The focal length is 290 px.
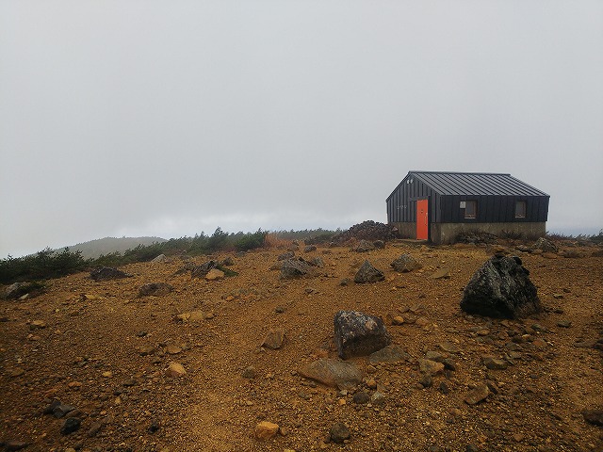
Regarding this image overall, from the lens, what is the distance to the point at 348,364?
4395 mm

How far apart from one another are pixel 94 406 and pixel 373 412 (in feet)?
11.9

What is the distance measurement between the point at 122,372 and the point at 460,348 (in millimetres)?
5389

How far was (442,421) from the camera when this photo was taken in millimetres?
3371

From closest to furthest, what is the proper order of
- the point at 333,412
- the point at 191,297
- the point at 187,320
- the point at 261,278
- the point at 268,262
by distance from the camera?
the point at 333,412 < the point at 187,320 < the point at 191,297 < the point at 261,278 < the point at 268,262

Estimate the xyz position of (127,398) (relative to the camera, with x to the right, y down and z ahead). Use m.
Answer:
(-2.39, 2.38, 3.93)

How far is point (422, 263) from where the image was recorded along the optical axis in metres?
10.3

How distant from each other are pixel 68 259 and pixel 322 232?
26.6m

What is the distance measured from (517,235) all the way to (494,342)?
19.2 m

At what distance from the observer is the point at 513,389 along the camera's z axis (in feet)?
12.3

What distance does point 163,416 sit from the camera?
3658 millimetres

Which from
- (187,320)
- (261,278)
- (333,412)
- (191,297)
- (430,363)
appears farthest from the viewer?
(261,278)

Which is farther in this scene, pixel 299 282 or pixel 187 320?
pixel 299 282

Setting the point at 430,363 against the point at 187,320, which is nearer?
the point at 430,363

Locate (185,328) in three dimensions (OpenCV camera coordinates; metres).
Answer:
(-2.42, 2.13, 5.95)

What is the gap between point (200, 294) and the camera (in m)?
7.90

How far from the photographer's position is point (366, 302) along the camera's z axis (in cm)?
684

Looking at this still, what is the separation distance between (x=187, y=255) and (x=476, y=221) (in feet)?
60.3

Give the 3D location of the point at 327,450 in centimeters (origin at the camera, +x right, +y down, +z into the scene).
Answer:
(28, 244, 311)

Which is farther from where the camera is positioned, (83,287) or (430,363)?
(83,287)

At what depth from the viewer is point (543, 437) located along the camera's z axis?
10.1 ft

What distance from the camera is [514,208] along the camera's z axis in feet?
66.3

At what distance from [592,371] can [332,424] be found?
3.76m
